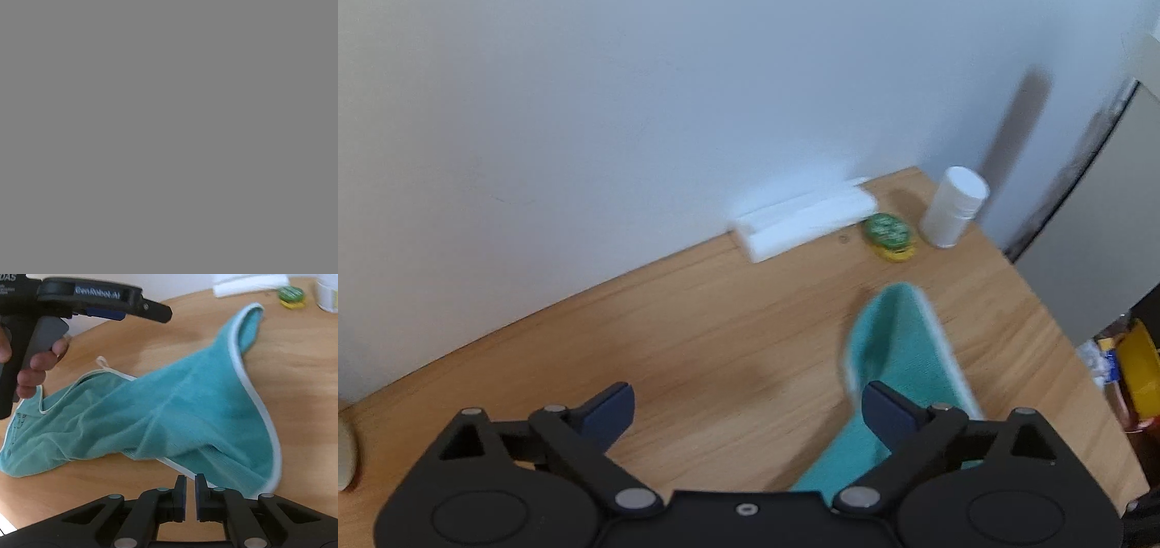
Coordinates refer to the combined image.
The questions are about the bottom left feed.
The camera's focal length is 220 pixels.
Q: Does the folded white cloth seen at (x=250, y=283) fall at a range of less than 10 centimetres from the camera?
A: No
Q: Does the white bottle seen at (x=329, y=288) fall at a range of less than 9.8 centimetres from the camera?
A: No
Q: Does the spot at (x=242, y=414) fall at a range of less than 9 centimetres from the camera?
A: No
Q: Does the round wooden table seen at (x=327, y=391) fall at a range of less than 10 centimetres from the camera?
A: No
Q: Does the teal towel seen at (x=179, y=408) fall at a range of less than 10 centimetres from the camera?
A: No
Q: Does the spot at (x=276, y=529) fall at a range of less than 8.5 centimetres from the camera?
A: Yes
